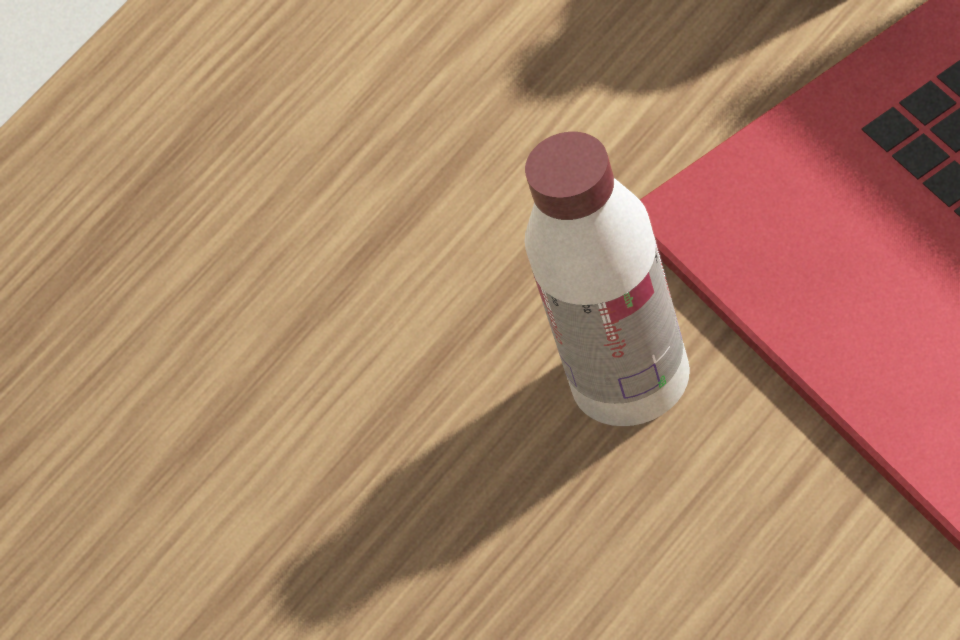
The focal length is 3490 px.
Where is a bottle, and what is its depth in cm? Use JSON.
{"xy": [602, 284], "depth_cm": 125.5}
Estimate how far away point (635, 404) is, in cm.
131.3
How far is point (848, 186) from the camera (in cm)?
135.5
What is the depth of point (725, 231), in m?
1.355
